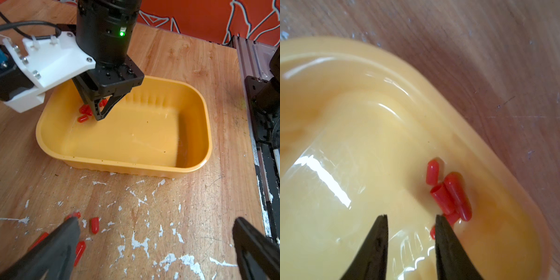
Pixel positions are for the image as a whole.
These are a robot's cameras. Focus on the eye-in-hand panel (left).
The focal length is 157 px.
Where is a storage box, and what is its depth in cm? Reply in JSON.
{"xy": [145, 138], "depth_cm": 29.5}
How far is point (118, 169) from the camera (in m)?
0.23
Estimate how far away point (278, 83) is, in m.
0.32
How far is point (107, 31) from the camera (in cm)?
15.7
